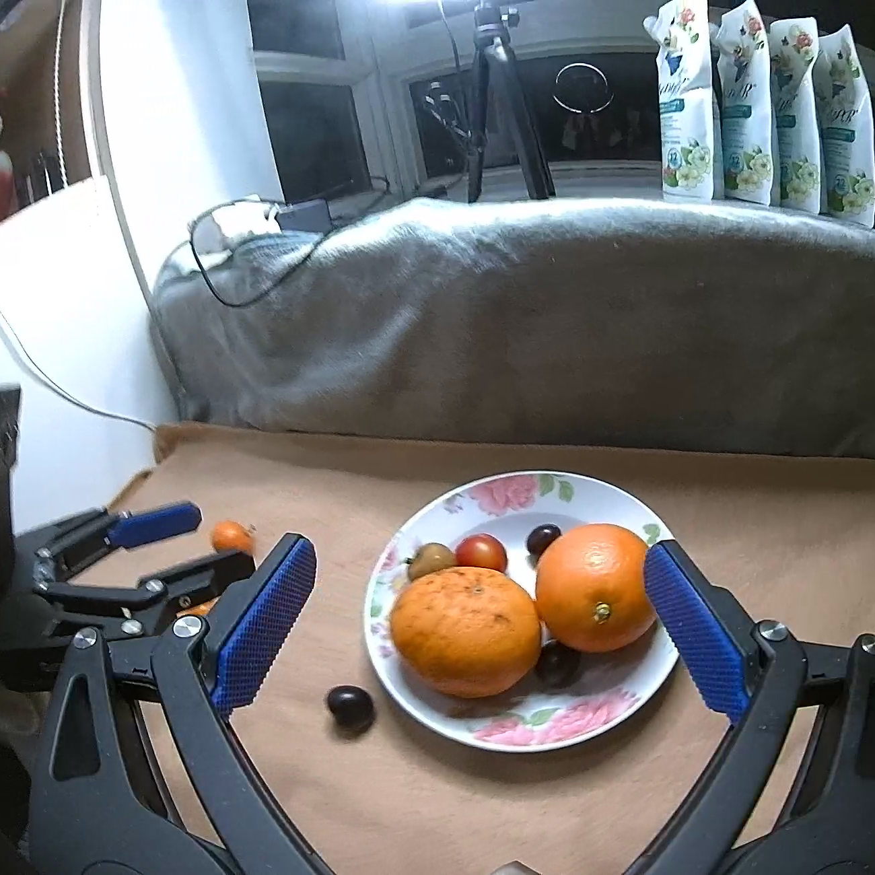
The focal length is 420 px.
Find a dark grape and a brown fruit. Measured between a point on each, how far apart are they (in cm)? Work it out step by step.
Dark grape: pixel (351, 704), depth ≈ 17.3 cm
Brown fruit: pixel (431, 561), depth ≈ 22.2 cm
Gap across the image ≈ 8.0 cm
Depth gap = 22.2 - 17.3 = 4.9 cm
Distance = √(gap across the image² + depth gap²) = √(8.0² + 4.9²) = 9.4 cm
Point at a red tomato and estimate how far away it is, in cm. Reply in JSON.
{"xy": [482, 552], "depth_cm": 23.3}
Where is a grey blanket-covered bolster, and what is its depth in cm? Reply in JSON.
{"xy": [575, 324], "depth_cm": 24.8}
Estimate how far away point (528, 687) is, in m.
0.181
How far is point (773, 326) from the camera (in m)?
0.207
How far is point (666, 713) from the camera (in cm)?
15.6
